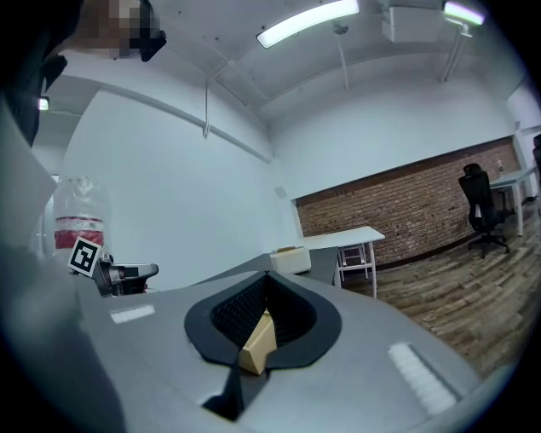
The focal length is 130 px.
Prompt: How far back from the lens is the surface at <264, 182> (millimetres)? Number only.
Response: 1807

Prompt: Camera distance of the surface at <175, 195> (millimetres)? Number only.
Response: 737

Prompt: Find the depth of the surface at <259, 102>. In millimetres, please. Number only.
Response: 1803

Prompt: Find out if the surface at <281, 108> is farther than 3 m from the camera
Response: no

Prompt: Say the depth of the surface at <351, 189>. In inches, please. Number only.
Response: 67.5

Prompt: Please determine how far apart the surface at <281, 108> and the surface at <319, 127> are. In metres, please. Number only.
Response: 0.827

